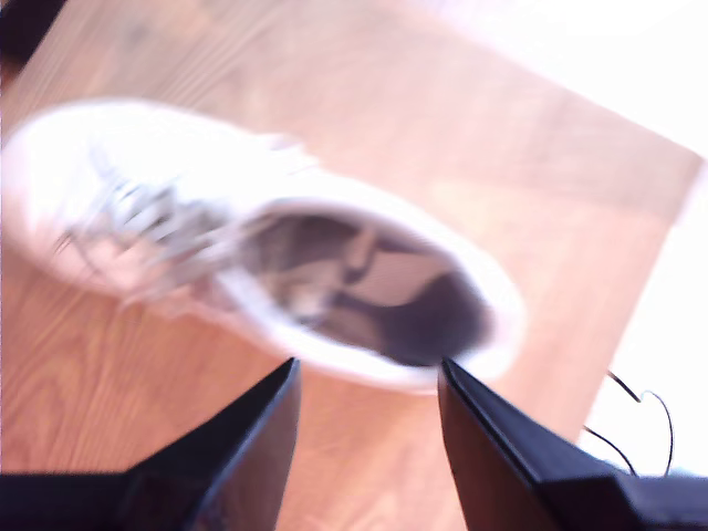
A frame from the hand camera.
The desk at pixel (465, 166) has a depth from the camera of 0.307 m.
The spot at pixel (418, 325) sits 0.292 m from the camera.
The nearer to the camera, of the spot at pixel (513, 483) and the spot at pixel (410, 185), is the spot at pixel (513, 483).
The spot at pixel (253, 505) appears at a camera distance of 0.094 m.
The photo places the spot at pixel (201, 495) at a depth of 0.071 m.
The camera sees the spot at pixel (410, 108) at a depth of 0.308 m.
